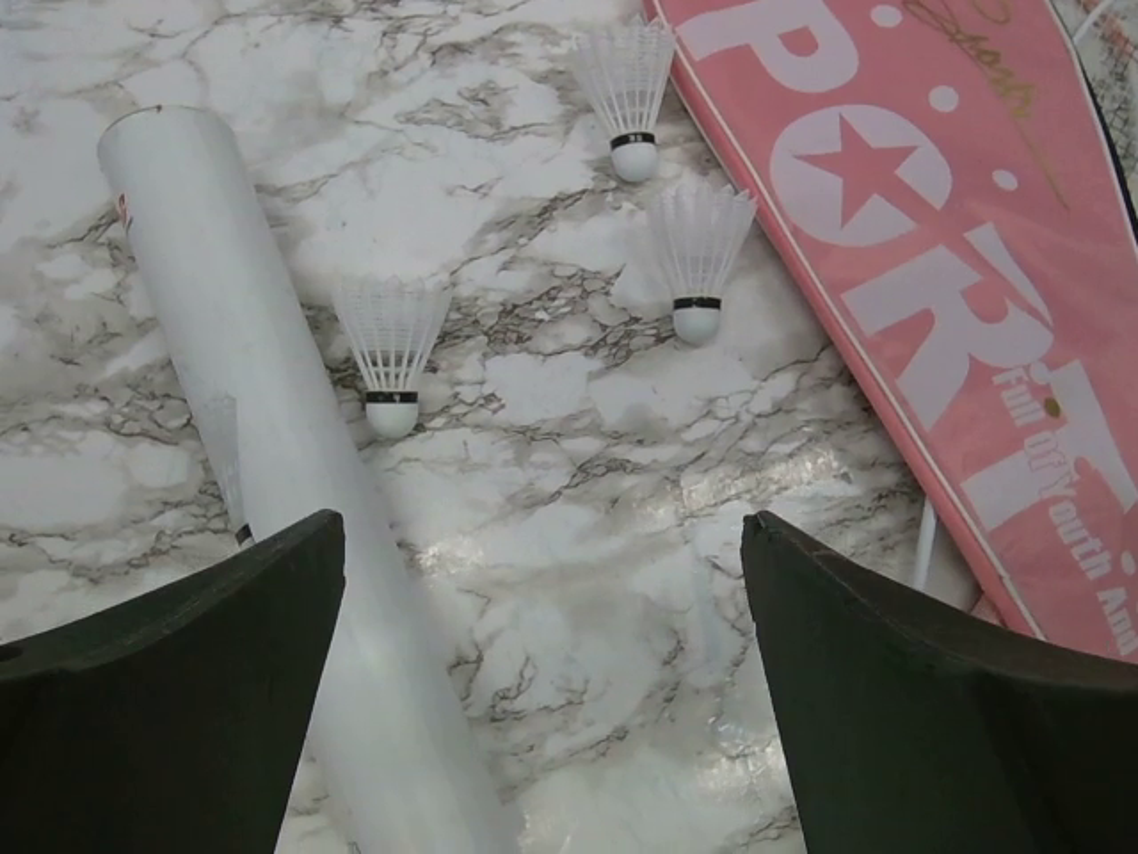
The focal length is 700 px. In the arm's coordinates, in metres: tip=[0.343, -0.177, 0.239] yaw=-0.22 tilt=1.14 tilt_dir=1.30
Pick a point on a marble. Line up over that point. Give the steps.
Marble: at (543, 694)
Spot straight below the gripper: (517, 582)
Gap right in the picture ~ 0.013 m
Gap up in the picture ~ -0.055 m
Picture right, in the arm's axes = (cos(yaw), sin(yaw)) = (cos(-0.22), sin(-0.22)) = (0.976, -0.218)
Picture up, in the arm's axes = (-sin(yaw), cos(yaw)) = (0.218, 0.976)
Move = gap right * picture right + gap up * picture up = 0.013 * (0.976, -0.218) + (-0.055) * (0.218, 0.976) = (0.001, -0.057) m
Goal = tip + move = (0.343, -0.177) + (0.001, -0.057) = (0.344, -0.234) m
Distance to move = sqrt(0.001**2 + (-0.057)**2) = 0.057 m
Already lined up (within 0.02 m)? 0.057 >= 0.02, so no
